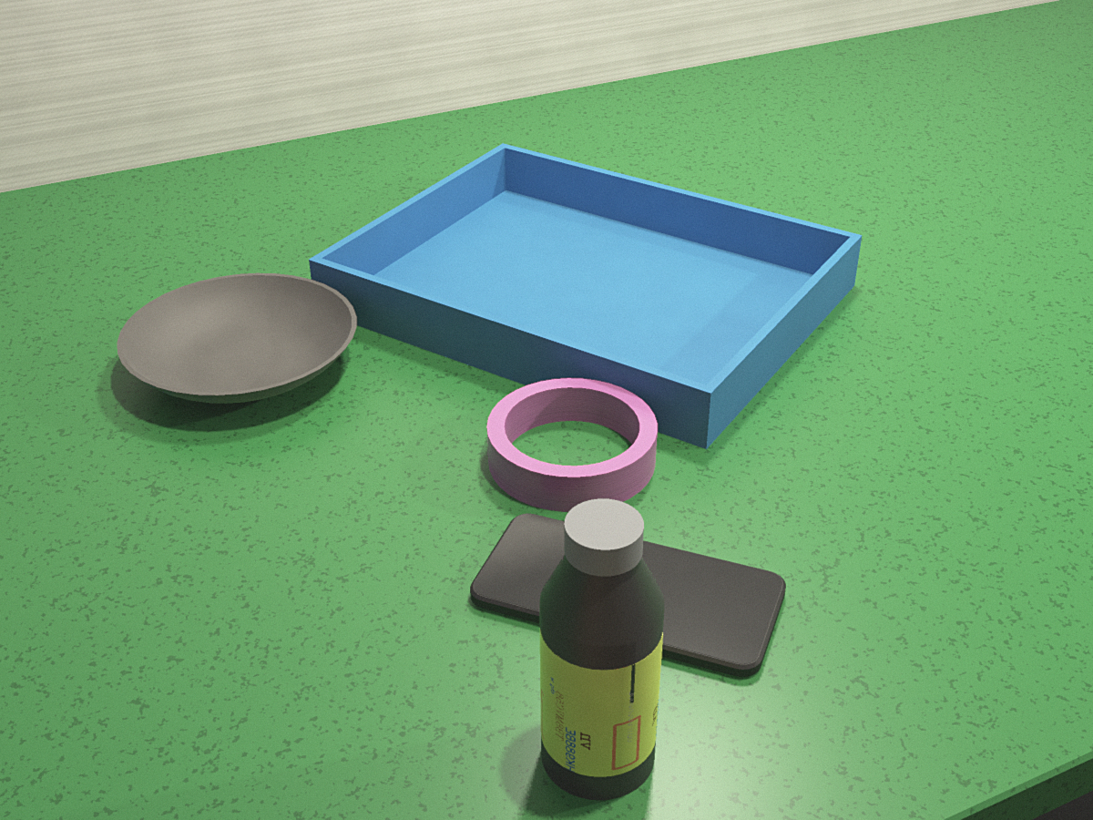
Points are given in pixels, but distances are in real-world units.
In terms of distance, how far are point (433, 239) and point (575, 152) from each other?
0.648ft

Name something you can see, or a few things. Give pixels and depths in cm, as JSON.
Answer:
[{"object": "tray", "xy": [596, 283], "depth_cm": 89.4}, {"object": "bottle", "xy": [600, 655], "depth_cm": 48.8}]

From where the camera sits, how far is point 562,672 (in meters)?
0.501

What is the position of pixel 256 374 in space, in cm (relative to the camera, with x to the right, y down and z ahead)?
(-18.1, -2.2, 79.8)

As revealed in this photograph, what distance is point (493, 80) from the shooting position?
1.170 m

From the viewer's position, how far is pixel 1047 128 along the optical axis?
112.7 cm

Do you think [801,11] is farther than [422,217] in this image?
Yes

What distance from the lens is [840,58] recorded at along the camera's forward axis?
127.5 cm

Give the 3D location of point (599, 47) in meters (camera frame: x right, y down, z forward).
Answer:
(0.050, -0.339, 1.201)

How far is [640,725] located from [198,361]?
422 millimetres

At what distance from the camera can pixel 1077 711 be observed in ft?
1.887

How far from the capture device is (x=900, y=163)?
1.066m

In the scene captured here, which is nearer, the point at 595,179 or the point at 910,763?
the point at 910,763

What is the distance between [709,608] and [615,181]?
432 mm

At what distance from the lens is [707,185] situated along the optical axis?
1033 millimetres

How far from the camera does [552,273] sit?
35.68 inches

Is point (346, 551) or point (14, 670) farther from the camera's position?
point (346, 551)

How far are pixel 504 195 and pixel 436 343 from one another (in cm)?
23.3
